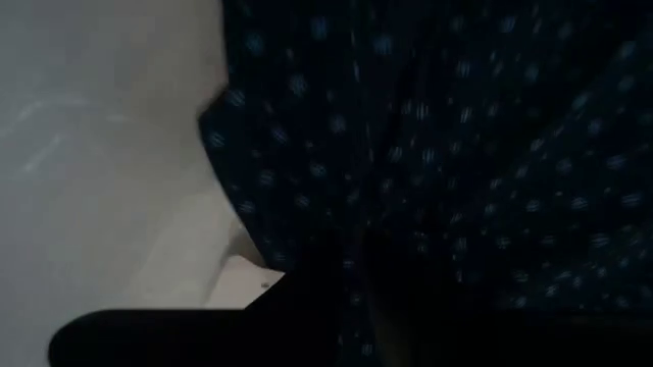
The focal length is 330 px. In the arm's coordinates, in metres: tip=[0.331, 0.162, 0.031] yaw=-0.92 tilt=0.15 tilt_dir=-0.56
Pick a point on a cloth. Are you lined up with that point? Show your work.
Cloth: pixel (436, 121)
Going straight down, the gripper lands at: (343, 209)
Error right in the image ≈ 0.039 m
Error up in the image ≈ 0.036 m
Image right, in the arm's axes = (cos(yaw), sin(yaw)) = (cos(-0.92), sin(-0.92)) = (0.606, -0.796)
Image up, in the arm's axes = (-sin(yaw), cos(yaw)) = (0.796, 0.606)
Move = error right × image right + error up × image up = 0.039 × (0.606, -0.796) + 0.036 × (0.796, 0.606) = (0.052, -0.009) m
Target = tip + move = (0.331, 0.162) + (0.052, -0.009) = (0.383, 0.153) m
Distance to move = √(0.052² + (-0.009)²) = 0.053 m
Lined up (within 0.02 m)? 0.053 ≥ 0.02, so no
